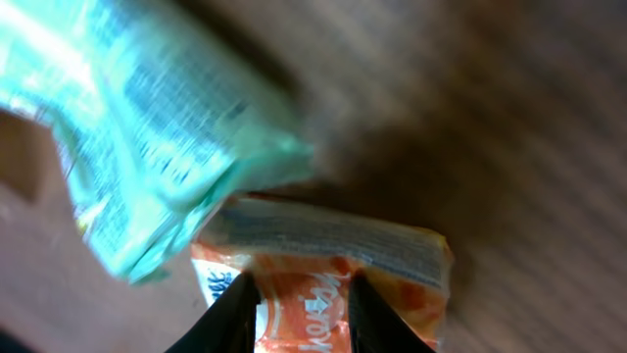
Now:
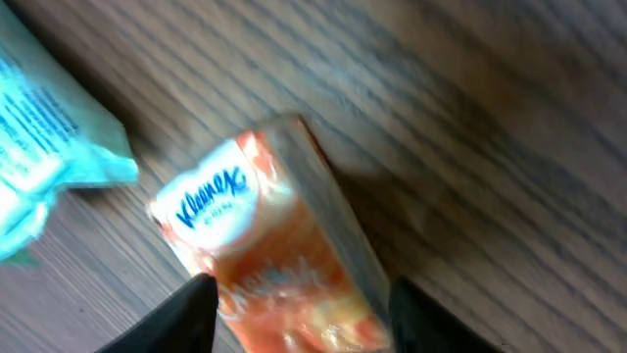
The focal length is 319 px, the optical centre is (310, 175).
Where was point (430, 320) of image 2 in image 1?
on the gripper
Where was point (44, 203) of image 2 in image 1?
[197, 212]
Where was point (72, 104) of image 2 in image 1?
[224, 67]
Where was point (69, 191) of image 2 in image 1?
hidden
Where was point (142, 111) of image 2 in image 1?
[296, 70]
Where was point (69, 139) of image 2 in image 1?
[234, 125]
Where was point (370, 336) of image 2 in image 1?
out of view
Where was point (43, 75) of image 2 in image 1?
[175, 23]
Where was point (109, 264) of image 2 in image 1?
hidden
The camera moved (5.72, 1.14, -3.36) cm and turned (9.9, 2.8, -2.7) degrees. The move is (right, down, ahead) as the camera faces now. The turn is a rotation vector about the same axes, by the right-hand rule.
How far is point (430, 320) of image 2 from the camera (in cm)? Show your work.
Same point in image 1: it moves with the camera, so can't triangulate
Estimated depth ~ 6.8 cm
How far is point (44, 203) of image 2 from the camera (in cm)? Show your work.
Same point in image 1: (197, 212)
Lens distortion: small
Without the rotation = (197, 212) rotated by (-9.9, -2.8, 2.7) degrees = (172, 265)
Shift in x = 172 - 44 = 128 px
Pixels from centre = 172 - 310 = -138 px
Depth = (focal length * move right - pixels from centre * move ahead) / shift = (319 * 5.72 - (-138) * (-3.36)) / 128 = (1824.68 - 463.68) / 128 = 1361 / 128 = 10.6 cm
